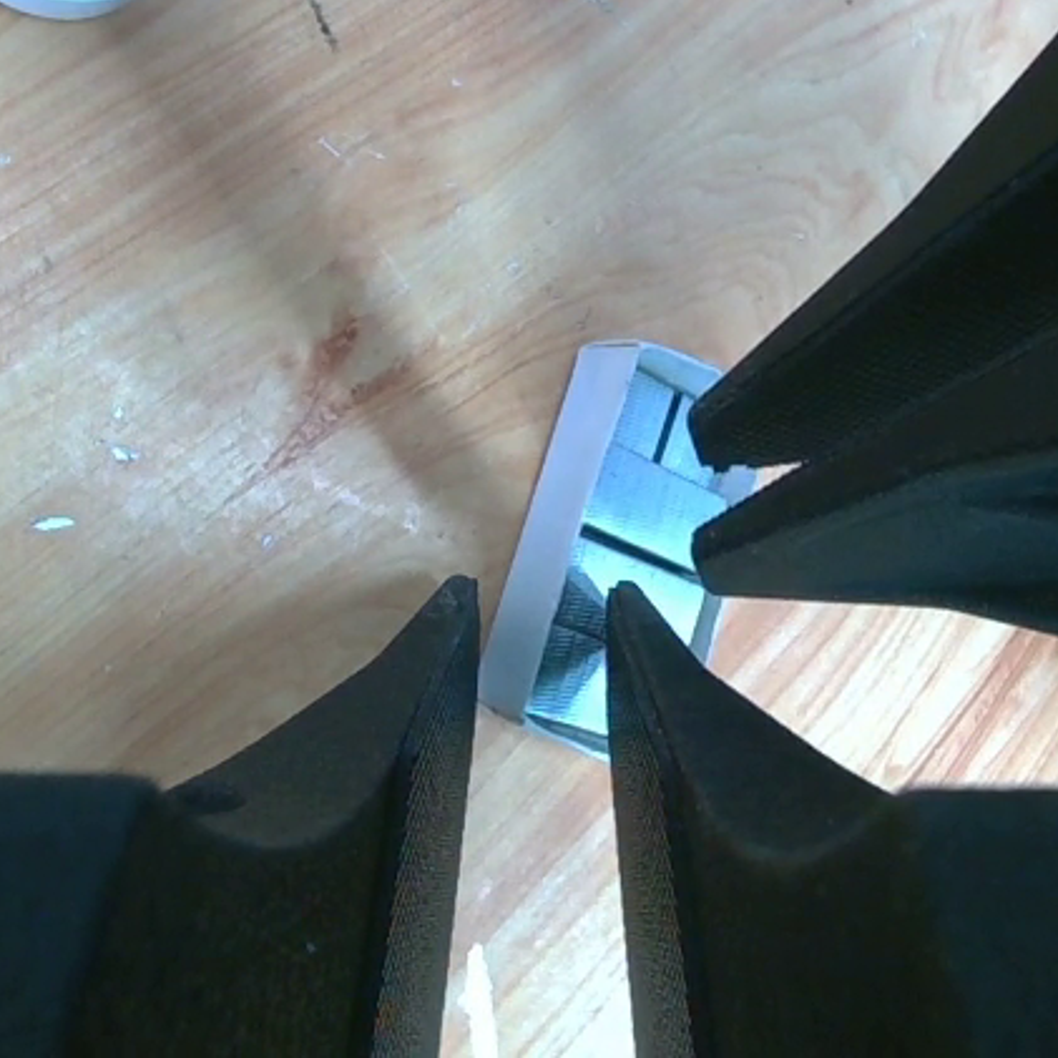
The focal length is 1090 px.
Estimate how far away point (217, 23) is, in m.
0.13
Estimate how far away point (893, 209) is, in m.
0.20
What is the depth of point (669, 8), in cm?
17.0
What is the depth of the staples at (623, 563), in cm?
15.6
